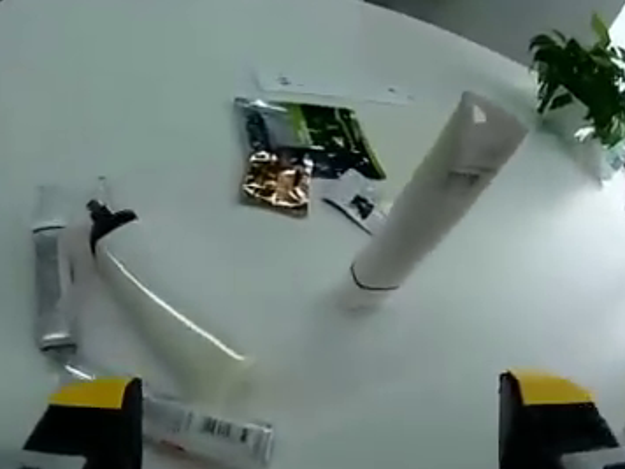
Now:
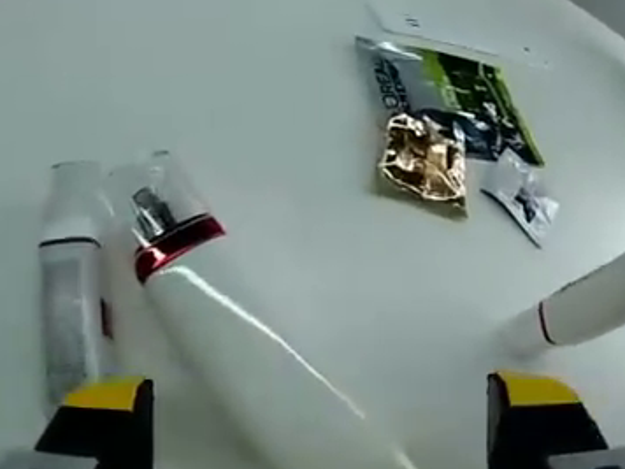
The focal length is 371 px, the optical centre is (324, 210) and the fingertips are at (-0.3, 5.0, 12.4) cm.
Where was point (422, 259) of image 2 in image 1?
[273, 242]
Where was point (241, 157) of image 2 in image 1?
[151, 182]
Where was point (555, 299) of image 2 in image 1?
[360, 258]
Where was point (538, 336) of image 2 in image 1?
[353, 285]
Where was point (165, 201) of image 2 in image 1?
[107, 202]
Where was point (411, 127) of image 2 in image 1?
[268, 160]
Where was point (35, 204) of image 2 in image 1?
[24, 211]
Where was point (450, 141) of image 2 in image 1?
[299, 167]
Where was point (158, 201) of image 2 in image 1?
[101, 206]
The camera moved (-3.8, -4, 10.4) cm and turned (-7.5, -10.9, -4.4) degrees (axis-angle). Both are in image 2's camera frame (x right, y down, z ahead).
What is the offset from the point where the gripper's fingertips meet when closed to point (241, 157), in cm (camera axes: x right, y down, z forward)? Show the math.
Match in image 1: (151, 182)
Lens distortion: too large to triangulate
Estimated depth ≈ 19.7 cm
Right of the camera = (x − centre x) × depth / focal length = (241 − 324) × 19.7 / 371 = -4.4 cm
Down from the camera = (y − centre y) × depth / focal length = (157 − 210) × 19.7 / 371 = -2.8 cm
Offset = (right, down, depth) − fingertips = (-4.4, -2.8, 19.7) − (-0.3, 5.0, 12.4) = (-4.1, -7.8, 7.3) cm
Would closing now pinch that exact spot? no
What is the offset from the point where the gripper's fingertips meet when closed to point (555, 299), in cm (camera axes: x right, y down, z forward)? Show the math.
Match in image 1: (360, 258)
Lens distortion: too large to triangulate
Estimated depth ≈ 14.8 cm
Right of the camera ≈ 11.0 cm
Down from the camera ≈ 4.2 cm
Offset = (right, down, depth) − fingertips = (11.0, 4.2, 14.8) − (-0.3, 5.0, 12.4) = (11.3, -0.8, 2.4) cm
Would closing now pinch that exact spot? no
